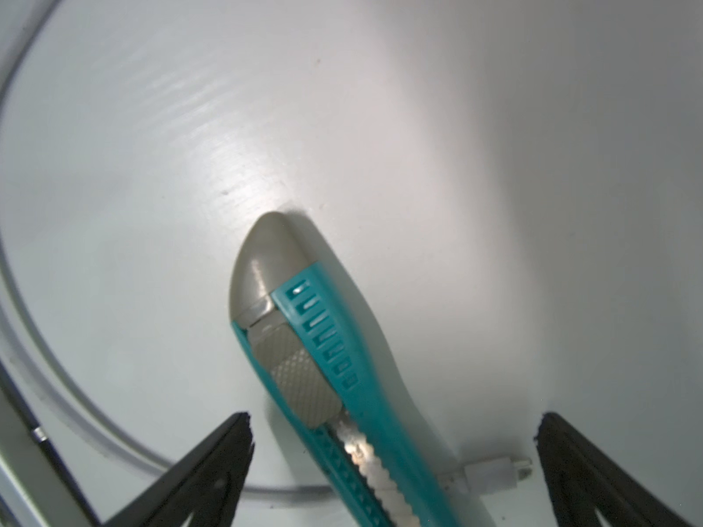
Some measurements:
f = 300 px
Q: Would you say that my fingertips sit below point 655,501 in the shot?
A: No.
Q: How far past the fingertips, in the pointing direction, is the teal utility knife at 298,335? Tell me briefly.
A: Something like 0.9 cm.
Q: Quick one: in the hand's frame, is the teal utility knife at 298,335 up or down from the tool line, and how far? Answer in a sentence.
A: Moving 2.8 cm up aligns it.
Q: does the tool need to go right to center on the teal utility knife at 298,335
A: No.
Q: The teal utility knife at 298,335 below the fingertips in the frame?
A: No.
